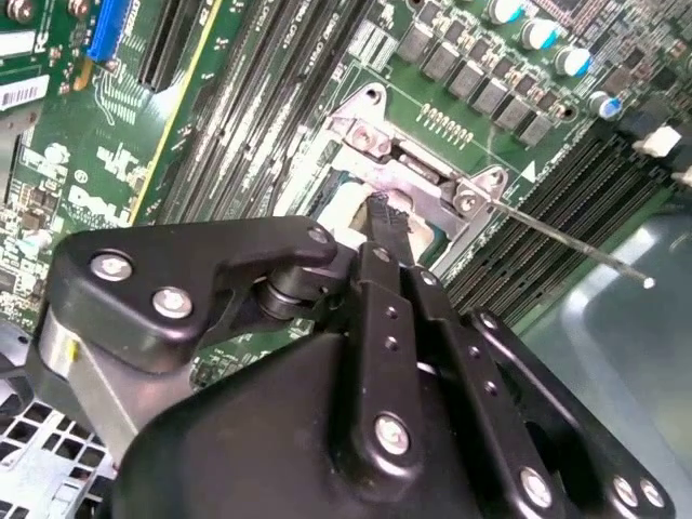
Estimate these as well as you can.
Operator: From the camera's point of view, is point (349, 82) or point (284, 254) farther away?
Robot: point (349, 82)
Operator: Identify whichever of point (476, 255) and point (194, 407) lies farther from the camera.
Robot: point (476, 255)
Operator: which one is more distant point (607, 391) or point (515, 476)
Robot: point (607, 391)
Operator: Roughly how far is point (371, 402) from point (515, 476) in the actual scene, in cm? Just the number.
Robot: 2.5
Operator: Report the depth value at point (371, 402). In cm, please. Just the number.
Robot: 6.6
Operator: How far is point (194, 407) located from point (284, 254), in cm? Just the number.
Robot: 4.7
